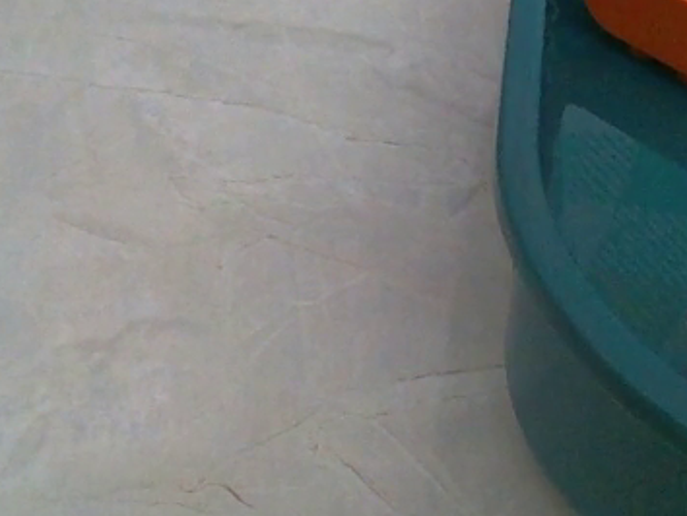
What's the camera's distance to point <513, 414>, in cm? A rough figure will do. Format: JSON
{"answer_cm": 15}
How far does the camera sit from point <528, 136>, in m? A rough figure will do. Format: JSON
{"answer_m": 0.10}
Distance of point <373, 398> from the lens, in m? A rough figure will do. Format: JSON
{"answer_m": 0.15}
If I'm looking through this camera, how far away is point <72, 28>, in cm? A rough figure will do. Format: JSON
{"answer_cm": 23}
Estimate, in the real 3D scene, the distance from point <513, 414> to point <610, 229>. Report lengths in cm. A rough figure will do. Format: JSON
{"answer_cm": 5}
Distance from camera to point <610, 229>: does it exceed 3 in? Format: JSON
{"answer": true}
